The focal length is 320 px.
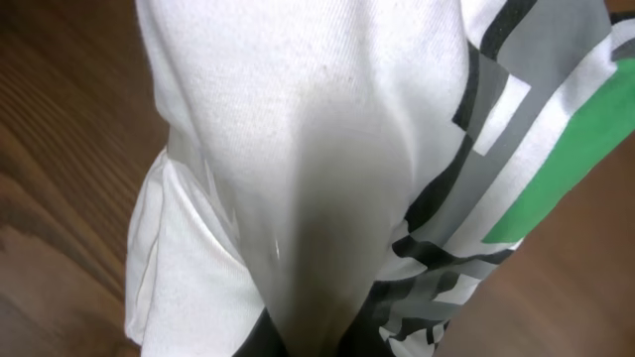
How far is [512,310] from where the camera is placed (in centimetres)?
25.3

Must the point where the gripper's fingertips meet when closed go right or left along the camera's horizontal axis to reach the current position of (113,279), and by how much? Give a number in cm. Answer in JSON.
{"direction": "left", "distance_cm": 15.4}

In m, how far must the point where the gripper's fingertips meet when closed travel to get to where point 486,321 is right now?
0.222

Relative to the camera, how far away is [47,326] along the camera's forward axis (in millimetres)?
243

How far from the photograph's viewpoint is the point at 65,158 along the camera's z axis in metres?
0.232

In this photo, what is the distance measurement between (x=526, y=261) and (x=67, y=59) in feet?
1.222

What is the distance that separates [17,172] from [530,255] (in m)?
0.391

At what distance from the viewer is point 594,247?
0.820 feet

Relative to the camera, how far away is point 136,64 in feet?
0.742

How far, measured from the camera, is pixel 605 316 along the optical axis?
256mm

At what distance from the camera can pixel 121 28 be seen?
225mm

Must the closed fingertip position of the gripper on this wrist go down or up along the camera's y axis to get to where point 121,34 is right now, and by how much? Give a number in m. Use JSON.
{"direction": "up", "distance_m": 0.136}

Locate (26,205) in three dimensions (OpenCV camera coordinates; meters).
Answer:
(-0.214, 0.019, 0.234)

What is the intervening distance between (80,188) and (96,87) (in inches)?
2.93

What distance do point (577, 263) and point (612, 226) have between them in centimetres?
3.9

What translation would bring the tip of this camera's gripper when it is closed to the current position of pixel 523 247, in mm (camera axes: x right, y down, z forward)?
(160, 19, 153)

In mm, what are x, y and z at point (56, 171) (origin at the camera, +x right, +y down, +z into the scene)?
(-192, -6, 233)

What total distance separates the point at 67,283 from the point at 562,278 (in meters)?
0.381

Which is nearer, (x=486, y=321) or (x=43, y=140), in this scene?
(x=43, y=140)

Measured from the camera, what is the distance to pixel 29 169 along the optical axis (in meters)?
0.232

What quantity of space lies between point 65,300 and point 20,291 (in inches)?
1.31

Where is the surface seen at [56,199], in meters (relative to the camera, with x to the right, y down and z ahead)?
(-0.193, 0.015, 0.234)

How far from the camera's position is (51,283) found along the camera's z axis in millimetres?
240

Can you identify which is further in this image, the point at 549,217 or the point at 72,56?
the point at 549,217
